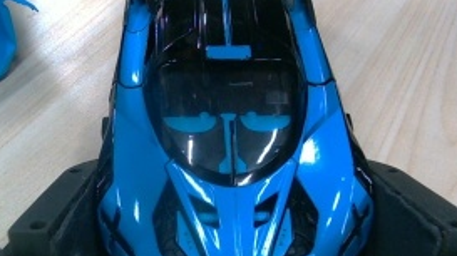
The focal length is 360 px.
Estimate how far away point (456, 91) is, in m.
0.135
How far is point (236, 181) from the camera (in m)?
0.079
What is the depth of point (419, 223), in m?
0.065
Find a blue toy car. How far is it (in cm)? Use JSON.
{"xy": [235, 181], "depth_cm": 7.9}
